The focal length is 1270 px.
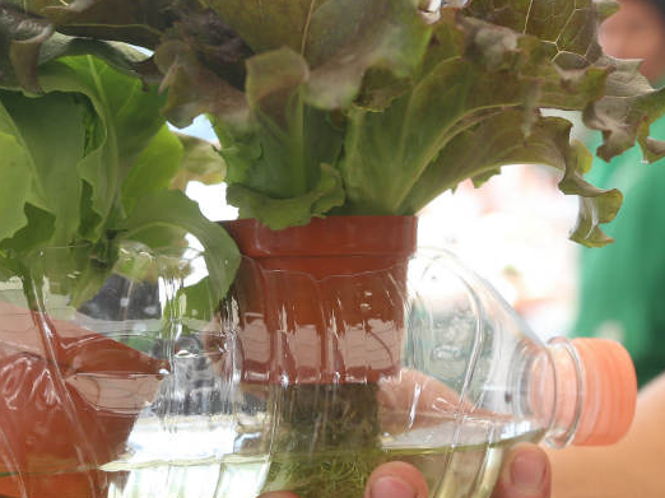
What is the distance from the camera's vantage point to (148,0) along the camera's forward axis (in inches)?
19.3

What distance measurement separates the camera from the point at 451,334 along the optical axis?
1.93 feet

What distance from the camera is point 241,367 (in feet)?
1.74

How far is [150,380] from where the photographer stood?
1.72ft

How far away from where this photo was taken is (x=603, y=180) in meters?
2.61

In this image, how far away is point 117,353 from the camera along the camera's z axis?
516 millimetres

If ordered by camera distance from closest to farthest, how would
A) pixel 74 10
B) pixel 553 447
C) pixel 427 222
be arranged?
pixel 74 10
pixel 553 447
pixel 427 222

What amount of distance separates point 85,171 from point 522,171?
326cm

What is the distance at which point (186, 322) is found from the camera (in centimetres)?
54

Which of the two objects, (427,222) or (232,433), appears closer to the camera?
(232,433)

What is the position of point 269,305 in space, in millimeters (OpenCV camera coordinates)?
(-26, 23, 529)

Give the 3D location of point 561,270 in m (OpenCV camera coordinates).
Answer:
(0.63, 0.06, 3.59)

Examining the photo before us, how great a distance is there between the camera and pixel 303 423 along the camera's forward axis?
0.53 metres

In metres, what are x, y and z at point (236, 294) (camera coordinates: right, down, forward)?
(-0.04, 0.02, 0.54)

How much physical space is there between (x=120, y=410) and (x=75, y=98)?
13 cm

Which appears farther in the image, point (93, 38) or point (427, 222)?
point (427, 222)

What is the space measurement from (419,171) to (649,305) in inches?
84.5

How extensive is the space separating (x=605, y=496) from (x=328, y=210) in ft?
1.18

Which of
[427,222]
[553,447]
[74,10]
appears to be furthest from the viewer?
[427,222]

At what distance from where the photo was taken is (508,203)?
314 cm

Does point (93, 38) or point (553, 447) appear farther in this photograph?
point (553, 447)

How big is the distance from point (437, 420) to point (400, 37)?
0.19 metres

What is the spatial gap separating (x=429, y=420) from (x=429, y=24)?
184 mm
